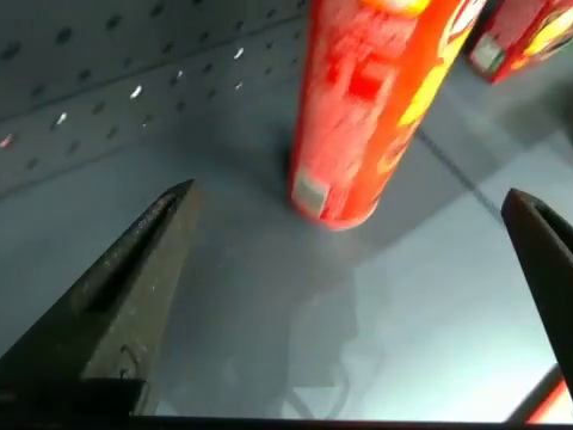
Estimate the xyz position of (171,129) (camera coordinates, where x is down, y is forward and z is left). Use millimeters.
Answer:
(-60, 288, 81)

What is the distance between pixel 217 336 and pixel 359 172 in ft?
0.397

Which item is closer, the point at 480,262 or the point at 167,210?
the point at 167,210

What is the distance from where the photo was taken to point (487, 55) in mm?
350

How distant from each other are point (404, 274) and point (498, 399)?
9.1 centimetres

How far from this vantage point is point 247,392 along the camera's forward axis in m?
0.214

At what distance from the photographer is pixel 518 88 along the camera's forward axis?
360mm

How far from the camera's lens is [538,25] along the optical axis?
0.995ft

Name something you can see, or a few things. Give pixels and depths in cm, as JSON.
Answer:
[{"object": "can", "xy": [369, 108], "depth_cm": 17.7}]

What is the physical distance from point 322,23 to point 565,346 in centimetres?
14.3

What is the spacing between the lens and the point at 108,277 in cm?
8.8

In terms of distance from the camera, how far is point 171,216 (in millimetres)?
106

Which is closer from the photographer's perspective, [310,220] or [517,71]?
[310,220]

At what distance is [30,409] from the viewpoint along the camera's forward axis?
0.066m

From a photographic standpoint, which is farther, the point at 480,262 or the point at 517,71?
the point at 517,71

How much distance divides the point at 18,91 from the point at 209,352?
16.2cm

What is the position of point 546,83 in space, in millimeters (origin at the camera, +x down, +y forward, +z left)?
(-129, 370, -252)

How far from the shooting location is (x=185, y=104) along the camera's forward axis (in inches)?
11.02
